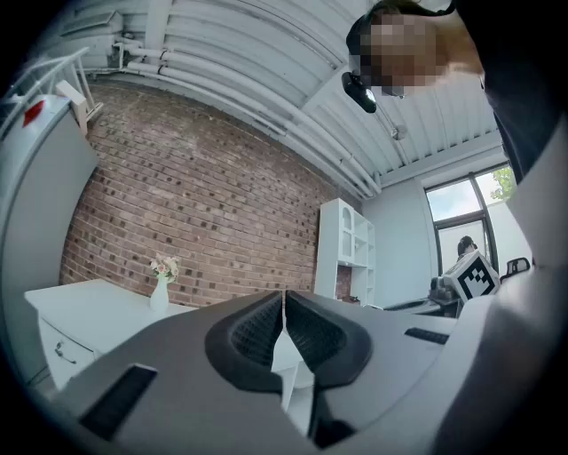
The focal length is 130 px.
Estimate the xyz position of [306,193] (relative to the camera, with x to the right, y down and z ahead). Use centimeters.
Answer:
(28.2, -41.8, 168.0)

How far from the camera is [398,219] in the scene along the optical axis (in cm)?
184.3

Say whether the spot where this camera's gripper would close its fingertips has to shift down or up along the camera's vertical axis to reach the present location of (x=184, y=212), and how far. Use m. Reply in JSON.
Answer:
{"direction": "up", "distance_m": 0.150}

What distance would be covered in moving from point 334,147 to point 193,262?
199.8cm

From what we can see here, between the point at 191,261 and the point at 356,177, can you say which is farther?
the point at 356,177

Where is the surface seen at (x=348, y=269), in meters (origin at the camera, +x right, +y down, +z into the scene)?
(0.916, 0.631, 1.776)

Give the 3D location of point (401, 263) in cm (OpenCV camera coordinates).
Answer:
(175.1, 56.5, 160.1)

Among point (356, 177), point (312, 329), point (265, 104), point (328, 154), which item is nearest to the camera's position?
point (312, 329)

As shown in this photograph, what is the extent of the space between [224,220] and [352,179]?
2019 millimetres

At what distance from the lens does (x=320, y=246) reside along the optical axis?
1469 millimetres

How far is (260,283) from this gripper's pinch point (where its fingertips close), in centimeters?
110.1

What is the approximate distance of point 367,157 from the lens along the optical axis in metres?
2.034

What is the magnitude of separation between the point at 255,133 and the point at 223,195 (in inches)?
36.50

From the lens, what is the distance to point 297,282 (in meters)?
1.320

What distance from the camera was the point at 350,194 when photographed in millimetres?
2426

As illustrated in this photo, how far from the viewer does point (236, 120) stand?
1290 millimetres

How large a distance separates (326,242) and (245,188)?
1003 millimetres

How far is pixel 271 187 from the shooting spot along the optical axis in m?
1.371

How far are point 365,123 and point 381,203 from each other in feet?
4.651

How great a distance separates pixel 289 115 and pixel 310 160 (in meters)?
0.696

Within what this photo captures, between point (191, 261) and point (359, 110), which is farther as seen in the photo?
point (359, 110)

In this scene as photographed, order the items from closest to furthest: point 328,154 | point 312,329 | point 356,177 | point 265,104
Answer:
point 312,329, point 265,104, point 328,154, point 356,177

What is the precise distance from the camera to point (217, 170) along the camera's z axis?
1.073 meters

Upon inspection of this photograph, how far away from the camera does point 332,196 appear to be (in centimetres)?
202.4

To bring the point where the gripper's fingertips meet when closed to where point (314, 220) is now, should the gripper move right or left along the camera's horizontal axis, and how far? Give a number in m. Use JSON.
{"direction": "right", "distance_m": 0.367}

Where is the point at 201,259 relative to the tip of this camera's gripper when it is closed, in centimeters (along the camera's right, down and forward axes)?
(-61.7, 18.9, 76.4)

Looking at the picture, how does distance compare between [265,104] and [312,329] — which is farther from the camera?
[265,104]
